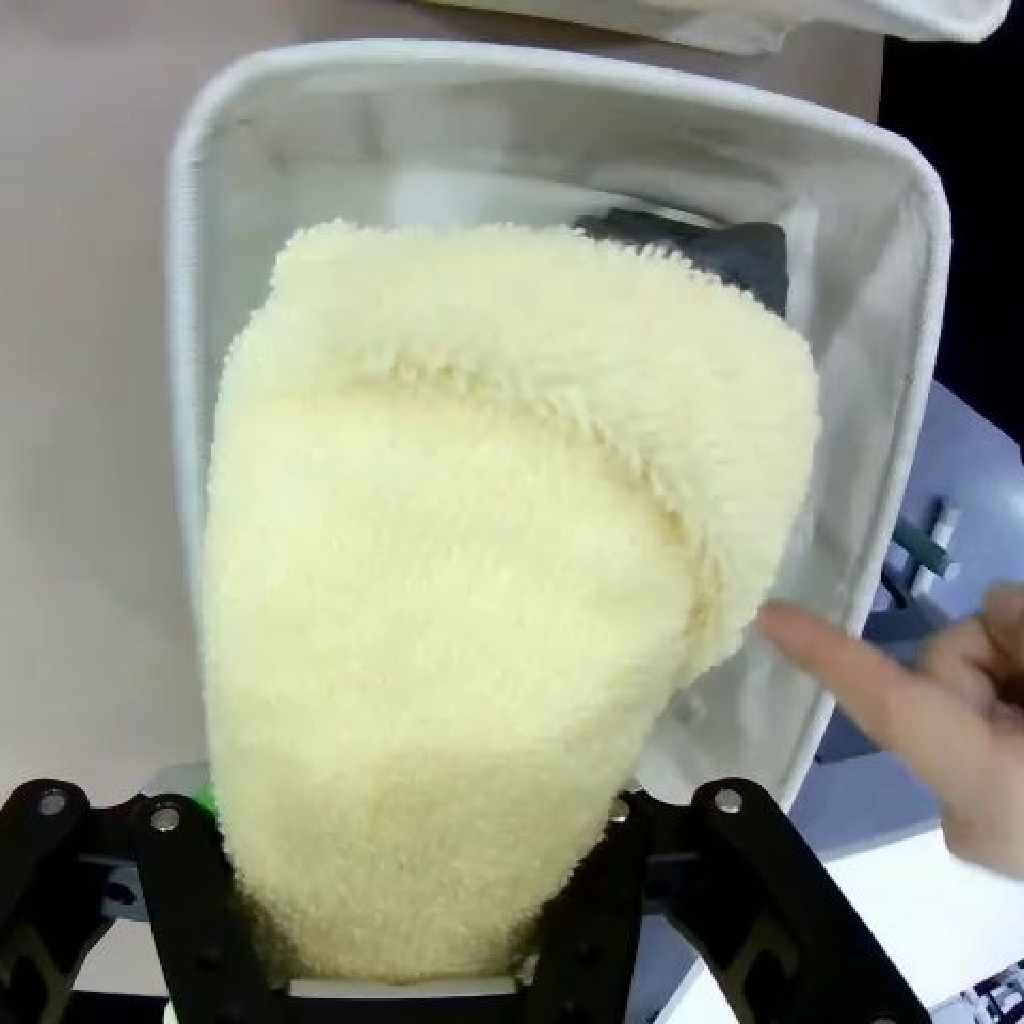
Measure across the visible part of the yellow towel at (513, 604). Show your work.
Actual span ≈ 6.7 cm
Edges: (198, 598), (755, 610)
Apparent span = √((755 − 198)² + (610 − 598)²) = 557 px
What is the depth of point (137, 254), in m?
0.265
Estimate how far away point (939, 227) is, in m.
0.182
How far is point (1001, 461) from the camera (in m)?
1.449
